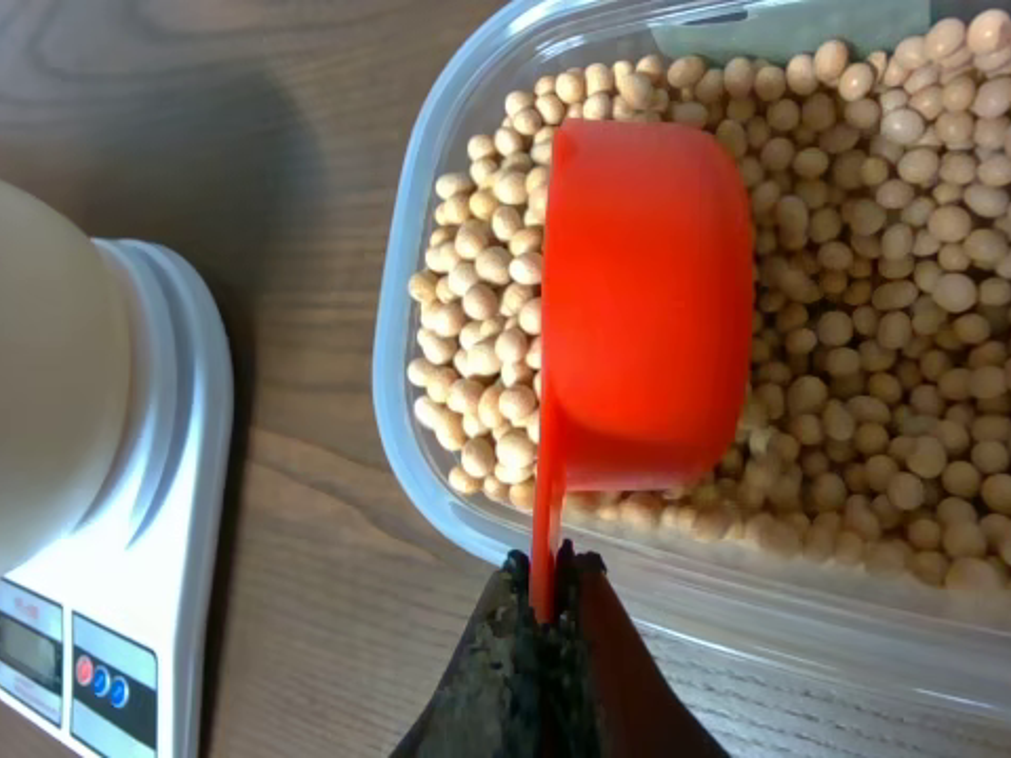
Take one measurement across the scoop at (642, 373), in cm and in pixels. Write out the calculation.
Real size ≈ 2.8 cm
Edge pixels: (543, 370), (747, 378)
Size in pixels = sqrt((747 - 543)^2 + (378 - 370)^2) = 204 px
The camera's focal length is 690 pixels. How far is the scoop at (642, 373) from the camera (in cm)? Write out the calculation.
Distance from the camera = focal length * real size / size in pixels = 690 * 2.8 / 204 = 9.5 cm
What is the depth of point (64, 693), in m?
0.294
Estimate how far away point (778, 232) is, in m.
0.125
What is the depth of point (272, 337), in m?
0.274
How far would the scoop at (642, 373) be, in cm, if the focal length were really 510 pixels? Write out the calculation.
Distance from the camera = focal length * real size / size in pixels = 510 * 2.8 / 204 = 7.0 cm
